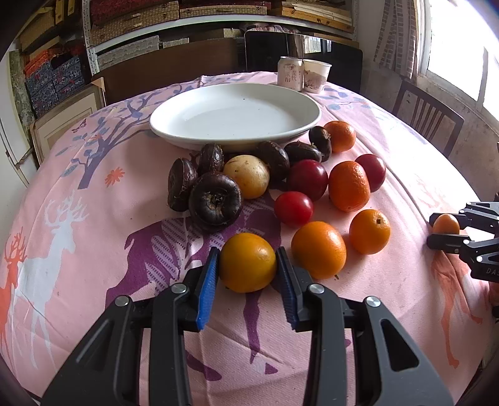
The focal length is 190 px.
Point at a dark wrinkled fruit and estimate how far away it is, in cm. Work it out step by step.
Location: (182, 176)
Edge pixels: (173, 209), (187, 159)
Span in pixels = sqrt((187 - 173)^2 + (209 - 159)^2) = 52 px
True span: about 4.3 cm
Depth = focal length * true span / span in pixels = 190 * 4.3 / 52 = 15.7 cm
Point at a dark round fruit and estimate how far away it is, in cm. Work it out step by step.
Location: (269, 151)
Edge pixels: (263, 141), (285, 177)
Span in pixels = sqrt((285 - 263)^2 + (177 - 141)^2) = 42 px
True span: about 4.0 cm
Depth = focal length * true span / span in pixels = 190 * 4.0 / 42 = 18.1 cm
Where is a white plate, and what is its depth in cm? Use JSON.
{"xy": [236, 116], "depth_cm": 28.3}
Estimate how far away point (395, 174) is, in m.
0.199
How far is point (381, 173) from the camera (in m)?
0.158
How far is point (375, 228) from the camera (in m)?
0.115
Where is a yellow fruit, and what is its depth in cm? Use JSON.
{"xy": [248, 262], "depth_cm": 10.3}
